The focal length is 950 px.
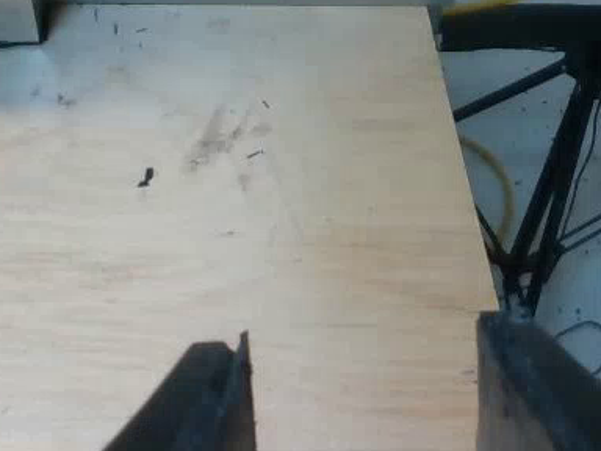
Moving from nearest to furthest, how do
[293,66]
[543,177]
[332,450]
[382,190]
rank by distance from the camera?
[332,450]
[382,190]
[293,66]
[543,177]

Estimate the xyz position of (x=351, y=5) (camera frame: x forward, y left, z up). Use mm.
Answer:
(568, -30, 132)

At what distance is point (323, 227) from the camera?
46.3cm

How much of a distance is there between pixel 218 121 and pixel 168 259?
92 mm

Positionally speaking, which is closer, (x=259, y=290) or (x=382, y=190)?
(x=259, y=290)

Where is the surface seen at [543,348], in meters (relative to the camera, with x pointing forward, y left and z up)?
(0.113, -0.029, -0.015)

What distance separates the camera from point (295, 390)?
408 millimetres

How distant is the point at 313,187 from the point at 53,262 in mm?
129

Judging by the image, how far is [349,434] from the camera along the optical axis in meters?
0.397

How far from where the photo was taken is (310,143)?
49.7cm

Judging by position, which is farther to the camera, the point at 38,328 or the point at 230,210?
the point at 230,210

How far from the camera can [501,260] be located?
55.02 inches

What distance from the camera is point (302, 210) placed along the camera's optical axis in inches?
18.45

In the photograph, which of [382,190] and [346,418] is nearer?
[346,418]

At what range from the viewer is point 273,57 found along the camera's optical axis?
536mm

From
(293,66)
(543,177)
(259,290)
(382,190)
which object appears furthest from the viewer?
(543,177)

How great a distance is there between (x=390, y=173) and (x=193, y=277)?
118mm

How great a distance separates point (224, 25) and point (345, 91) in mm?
84

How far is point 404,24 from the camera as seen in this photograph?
0.561 metres

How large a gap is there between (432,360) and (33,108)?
0.242 metres

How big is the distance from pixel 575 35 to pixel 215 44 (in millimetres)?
1270

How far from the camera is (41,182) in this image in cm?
47.0

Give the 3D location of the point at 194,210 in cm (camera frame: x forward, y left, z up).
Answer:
(46.5, 5.1, 0.7)
